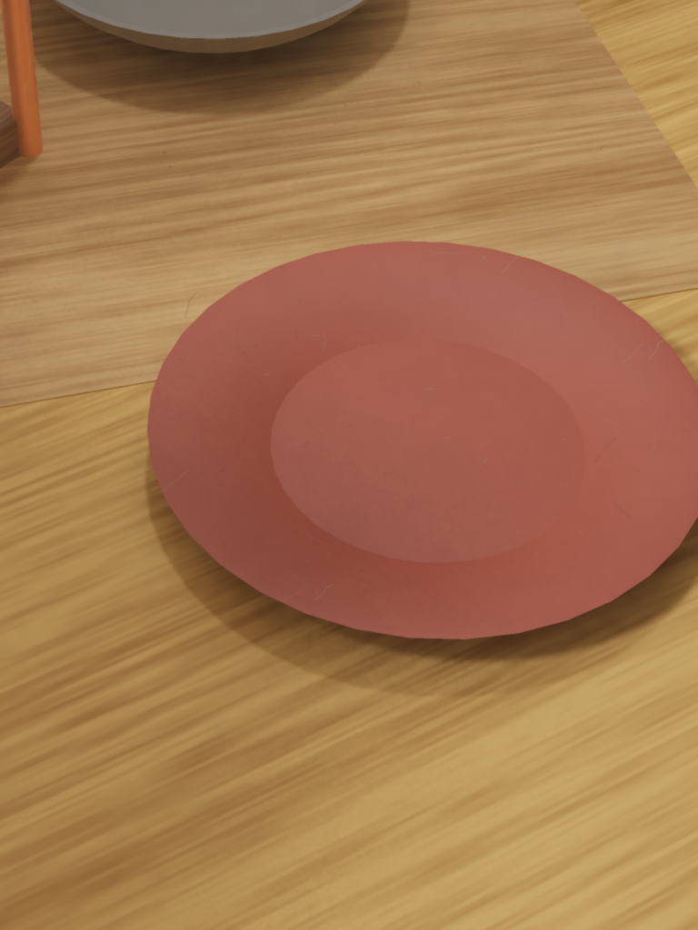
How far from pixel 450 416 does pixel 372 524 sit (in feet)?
0.178

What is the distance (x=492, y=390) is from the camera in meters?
0.651

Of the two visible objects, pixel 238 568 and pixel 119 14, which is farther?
pixel 119 14

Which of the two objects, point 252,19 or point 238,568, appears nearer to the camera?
point 238,568

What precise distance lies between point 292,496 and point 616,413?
10.9 centimetres

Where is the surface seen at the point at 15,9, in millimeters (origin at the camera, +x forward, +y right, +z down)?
(690, -115, -157)

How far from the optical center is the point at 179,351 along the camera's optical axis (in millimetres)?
643

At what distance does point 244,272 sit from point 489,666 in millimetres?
188

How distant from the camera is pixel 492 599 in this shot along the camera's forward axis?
1.893 ft

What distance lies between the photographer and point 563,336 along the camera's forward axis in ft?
2.167

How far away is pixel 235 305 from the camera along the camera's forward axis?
0.660 m

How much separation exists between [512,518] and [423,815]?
11.0 cm

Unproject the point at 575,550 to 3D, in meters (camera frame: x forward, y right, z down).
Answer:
(0.594, 0.067, 0.026)

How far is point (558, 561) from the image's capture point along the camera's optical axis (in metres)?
0.590

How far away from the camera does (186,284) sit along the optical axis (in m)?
0.688

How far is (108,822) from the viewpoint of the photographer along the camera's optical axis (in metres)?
0.535

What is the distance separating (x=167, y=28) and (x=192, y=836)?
0.376m

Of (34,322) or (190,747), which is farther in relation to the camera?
(34,322)

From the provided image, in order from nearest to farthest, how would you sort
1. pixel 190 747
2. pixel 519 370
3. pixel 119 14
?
1. pixel 190 747
2. pixel 519 370
3. pixel 119 14

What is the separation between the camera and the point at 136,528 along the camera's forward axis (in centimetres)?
60.9

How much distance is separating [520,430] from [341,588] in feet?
0.313

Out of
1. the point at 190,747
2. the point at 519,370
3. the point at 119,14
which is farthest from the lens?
the point at 119,14

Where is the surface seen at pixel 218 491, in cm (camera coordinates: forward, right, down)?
(60.4, -3.9, 0.8)
